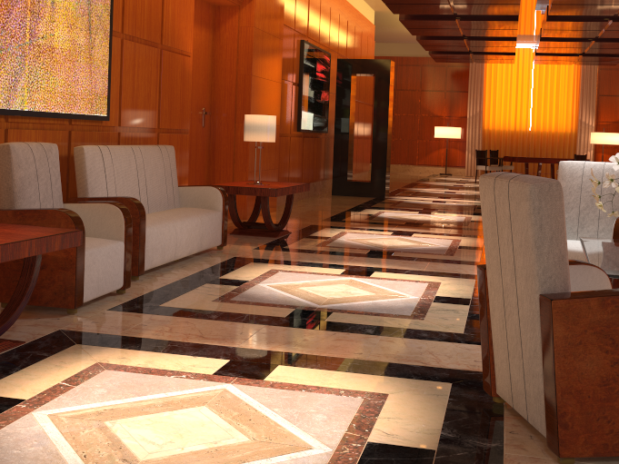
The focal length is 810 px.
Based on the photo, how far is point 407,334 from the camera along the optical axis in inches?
177

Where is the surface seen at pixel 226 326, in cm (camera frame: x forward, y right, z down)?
(455, -46, 52)

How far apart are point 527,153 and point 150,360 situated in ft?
74.0

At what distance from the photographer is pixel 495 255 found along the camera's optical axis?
313 cm

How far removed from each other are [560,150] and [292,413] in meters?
23.0

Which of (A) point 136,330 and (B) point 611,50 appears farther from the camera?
(B) point 611,50

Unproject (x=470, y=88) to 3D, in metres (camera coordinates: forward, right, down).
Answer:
(24.95, 5.07, -4.51)

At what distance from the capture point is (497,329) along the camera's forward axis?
3219 millimetres

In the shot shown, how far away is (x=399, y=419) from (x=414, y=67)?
23.3 metres

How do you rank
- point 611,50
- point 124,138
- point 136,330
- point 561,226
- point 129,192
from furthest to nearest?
point 611,50
point 124,138
point 129,192
point 136,330
point 561,226

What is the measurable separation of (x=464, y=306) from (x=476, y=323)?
486 mm

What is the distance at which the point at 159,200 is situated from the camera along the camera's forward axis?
6.90m

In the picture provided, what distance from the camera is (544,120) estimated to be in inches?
967

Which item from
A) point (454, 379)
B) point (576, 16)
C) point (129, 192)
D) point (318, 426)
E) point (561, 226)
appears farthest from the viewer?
point (576, 16)

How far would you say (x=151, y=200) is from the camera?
6.75 m

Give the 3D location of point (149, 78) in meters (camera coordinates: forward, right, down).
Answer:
(7.38, -1.48, -1.42)

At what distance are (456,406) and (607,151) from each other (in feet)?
75.0

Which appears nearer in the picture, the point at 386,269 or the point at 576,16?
the point at 386,269

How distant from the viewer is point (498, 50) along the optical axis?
18.7 metres

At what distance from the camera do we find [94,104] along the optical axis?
635 centimetres

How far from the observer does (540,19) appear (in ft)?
63.4

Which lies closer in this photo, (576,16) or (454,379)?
(454,379)

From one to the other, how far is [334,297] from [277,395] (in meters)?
2.09
